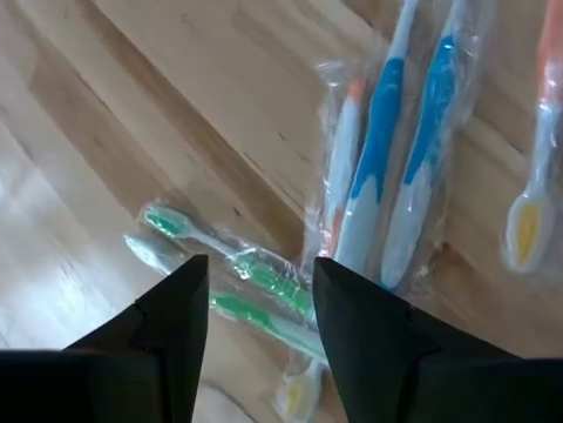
Query: I need to center on the green toothbrush @ (167, 219). Shift left or right?
a: left
b: right
Result: a: left
Query: How far should I advance the hand so its fingertips are level with the green toothbrush @ (167, 219)?
a: 123 mm
b: 74 mm
Result: a: 123 mm
